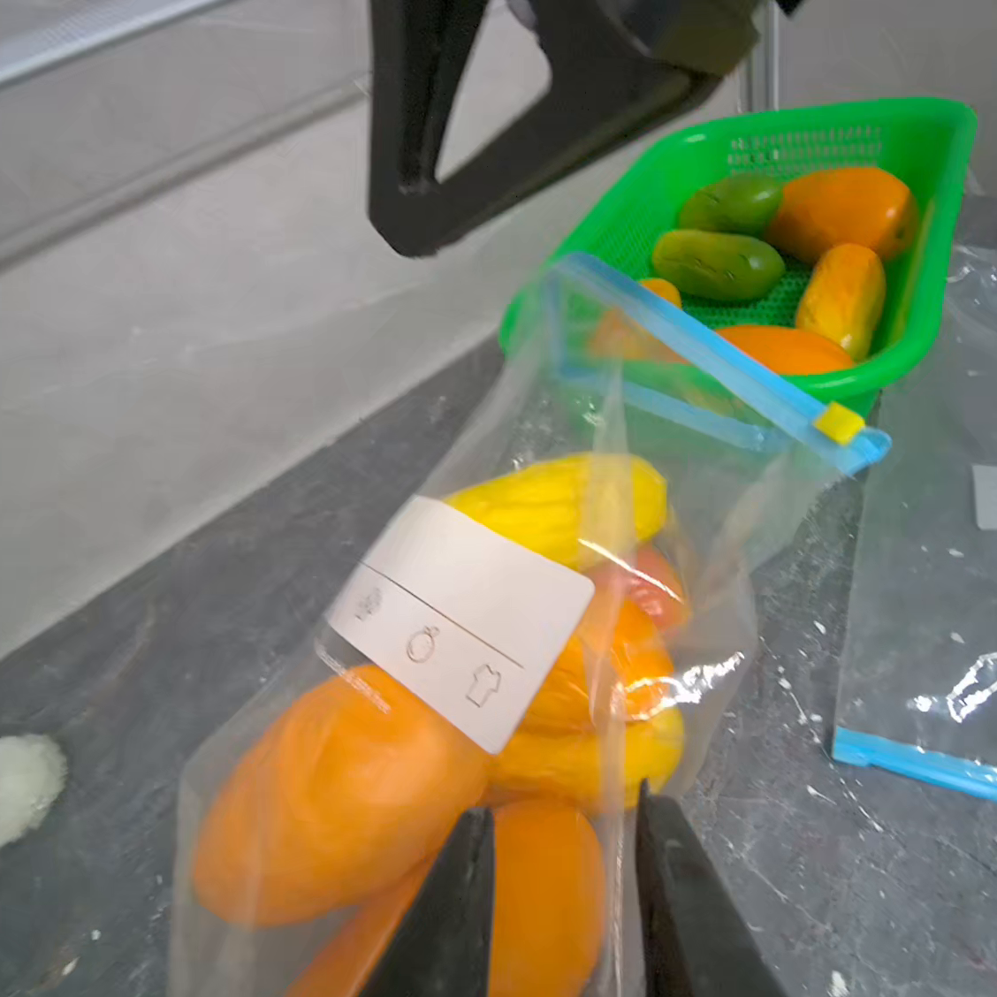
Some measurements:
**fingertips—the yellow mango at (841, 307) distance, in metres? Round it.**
0.40 m

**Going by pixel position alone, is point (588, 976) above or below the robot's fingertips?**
below

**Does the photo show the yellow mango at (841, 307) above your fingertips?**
yes

